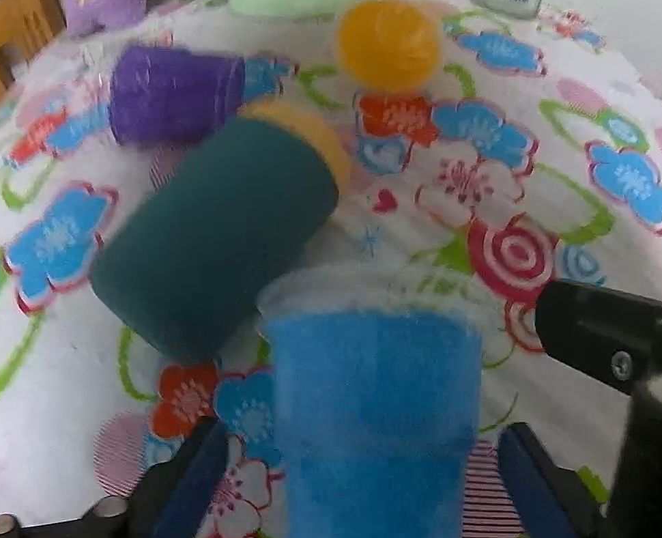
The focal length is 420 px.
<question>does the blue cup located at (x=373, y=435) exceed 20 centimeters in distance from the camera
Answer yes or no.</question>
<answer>no</answer>
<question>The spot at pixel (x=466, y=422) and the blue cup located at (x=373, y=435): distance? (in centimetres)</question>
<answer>approximately 2.7 centimeters</answer>
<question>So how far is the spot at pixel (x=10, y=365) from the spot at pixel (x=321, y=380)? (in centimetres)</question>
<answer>approximately 18.7 centimeters</answer>
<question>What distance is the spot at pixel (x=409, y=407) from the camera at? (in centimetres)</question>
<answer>approximately 9.6 centimeters</answer>
